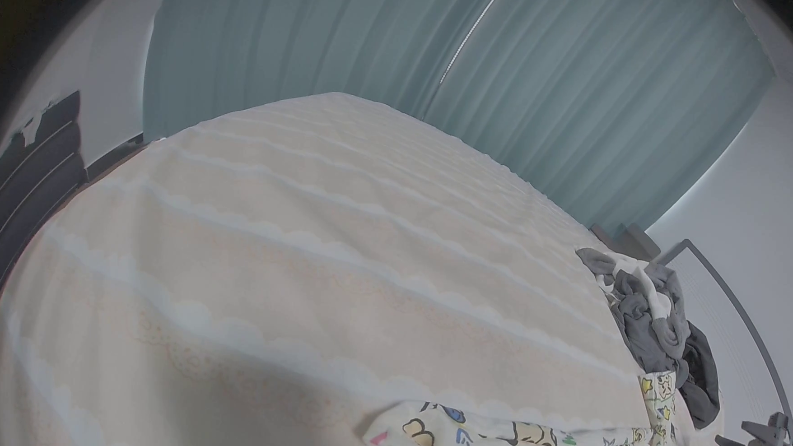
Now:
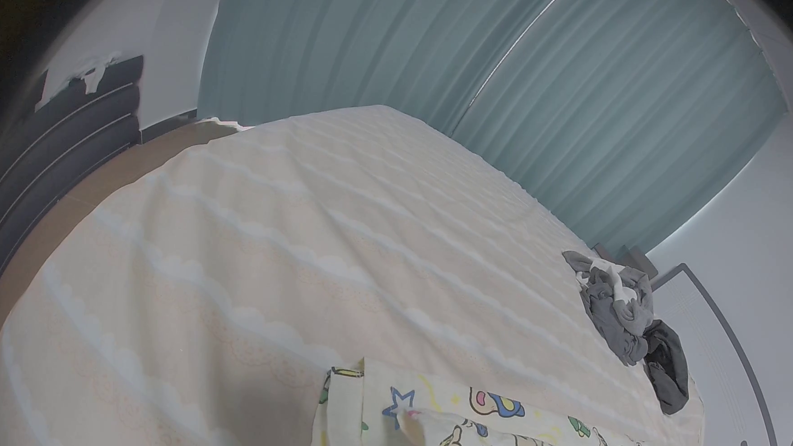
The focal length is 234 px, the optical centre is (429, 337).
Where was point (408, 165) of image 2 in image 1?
[361, 158]
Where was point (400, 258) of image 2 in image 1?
[331, 411]
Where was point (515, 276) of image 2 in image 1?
[549, 330]
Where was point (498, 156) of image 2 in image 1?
[480, 136]
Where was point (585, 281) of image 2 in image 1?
[610, 290]
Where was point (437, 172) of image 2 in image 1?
[408, 162]
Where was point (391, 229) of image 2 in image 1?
[312, 317]
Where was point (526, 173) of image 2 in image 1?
[510, 152]
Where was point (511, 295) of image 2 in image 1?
[553, 380]
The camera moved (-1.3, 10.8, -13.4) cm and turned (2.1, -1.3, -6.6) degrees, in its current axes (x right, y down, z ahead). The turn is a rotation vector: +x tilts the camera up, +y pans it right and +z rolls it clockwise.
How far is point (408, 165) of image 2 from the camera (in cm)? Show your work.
Match in image 1: (361, 158)
Lens distortion: too large to triangulate
Depth by eye ~ 38.8 cm
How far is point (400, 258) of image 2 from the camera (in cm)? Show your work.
Match in image 1: (331, 411)
Lens distortion: small
Without the rotation = (331, 411) rotated by (-2.1, 1.3, 6.6) degrees = (328, 408)
Parallax in y = 408 - 258 = 150 px
Pixels from centre = 408 - 337 = 71 px
Depth = (focal length * move down - pixels from centre * move ahead) / parallax = (234 * 10.8 - 71 * (-13.4)) / 150 = (2527.2 - (-951.4)) / 150 = 3478.6 / 150 = 23.2 cm
